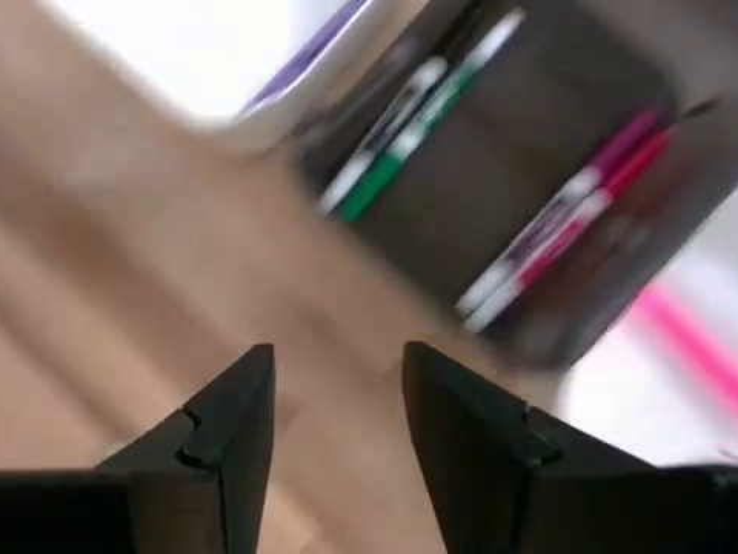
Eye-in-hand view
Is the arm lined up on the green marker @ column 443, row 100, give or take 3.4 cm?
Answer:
No
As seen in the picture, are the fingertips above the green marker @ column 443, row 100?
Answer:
No
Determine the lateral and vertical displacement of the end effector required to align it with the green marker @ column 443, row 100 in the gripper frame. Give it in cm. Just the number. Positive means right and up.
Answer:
6.5, 5.0
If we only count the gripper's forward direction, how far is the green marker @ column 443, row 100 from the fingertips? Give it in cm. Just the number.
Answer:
17.6
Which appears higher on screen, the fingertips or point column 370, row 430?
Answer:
The fingertips
